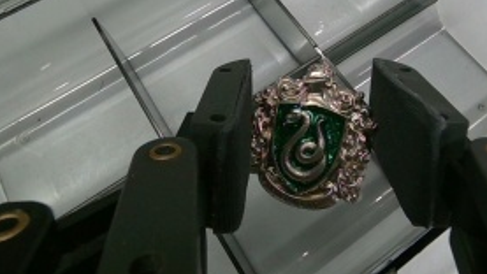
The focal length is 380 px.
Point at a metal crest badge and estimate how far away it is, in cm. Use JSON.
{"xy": [313, 125], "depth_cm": 9.0}
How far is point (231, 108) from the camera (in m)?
0.083
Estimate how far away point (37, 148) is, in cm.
14.7
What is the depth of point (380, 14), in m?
0.152
